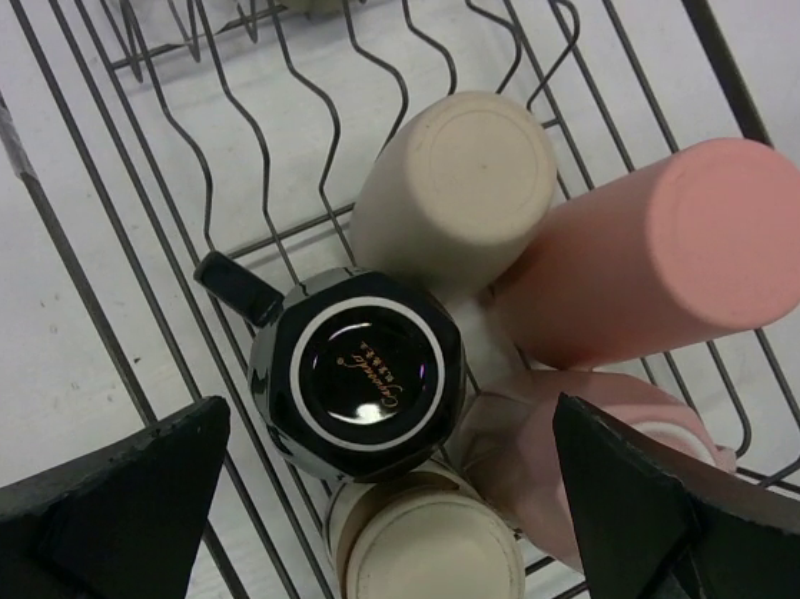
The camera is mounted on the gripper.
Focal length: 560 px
Prompt: To crop the pink tumbler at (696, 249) out of this picture while leaving the beige cup at (457, 193) in, which edge, left or right, should the crop come from?
Response: Right.

Prompt: Suppose someone mistakenly exchanged the positions of the pink tumbler and the beige cup at (457, 193). Would the beige cup at (457, 193) end up on the left or right of the pink tumbler from this camera's view?
Response: Right.

Prompt: In which direction, leftward or rightward from the camera, would a sideways sweep of the black mug bring it into contact with the pink cup at (508, 449)?
Response: Rightward.

Prompt: Which way, left or right in the camera view, would the black mug need to slide to close the horizontal gap with the pink cup at (508, 449)?
Response: Right.

Prompt: With y measured upward from the image's bottom edge, which of the black mug or the pink cup at (508, 449) comes first when sorting by y descending?
Response: The black mug.

